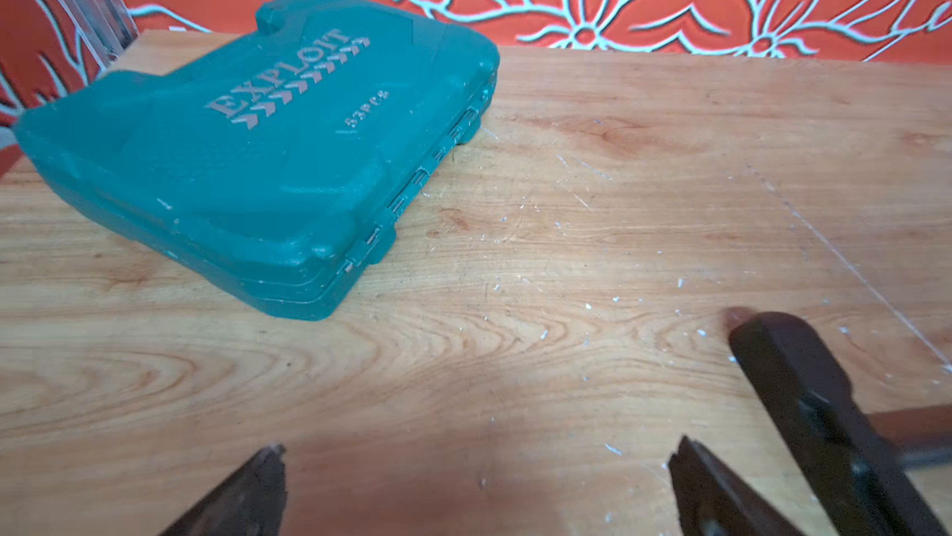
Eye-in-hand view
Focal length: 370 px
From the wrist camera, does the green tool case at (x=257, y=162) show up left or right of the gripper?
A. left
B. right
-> A
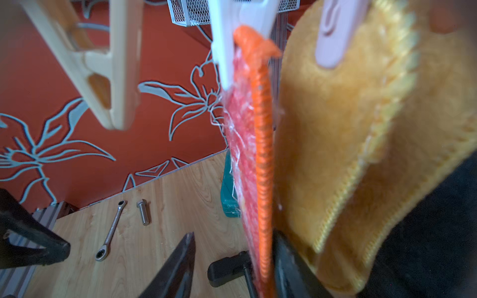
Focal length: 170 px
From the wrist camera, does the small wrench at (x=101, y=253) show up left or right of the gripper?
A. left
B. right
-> A
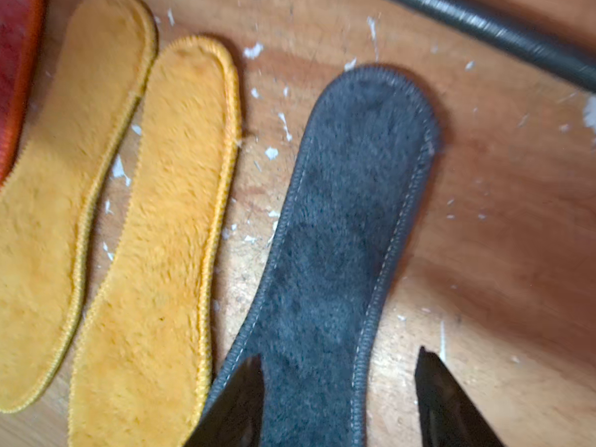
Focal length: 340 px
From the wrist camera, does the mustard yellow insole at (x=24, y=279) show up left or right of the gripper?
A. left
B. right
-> A
